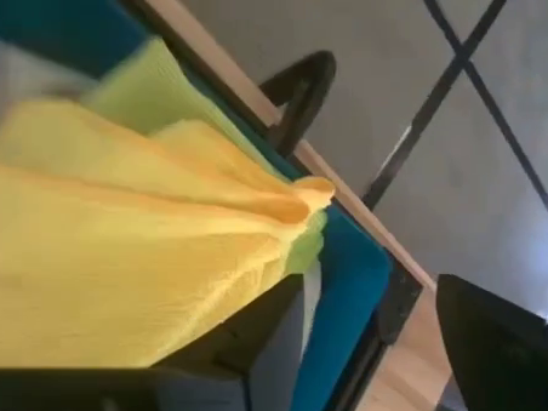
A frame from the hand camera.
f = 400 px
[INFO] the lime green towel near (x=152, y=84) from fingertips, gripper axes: left 3.7 inches, then up 2.0 inches, then forward 3.6 inches
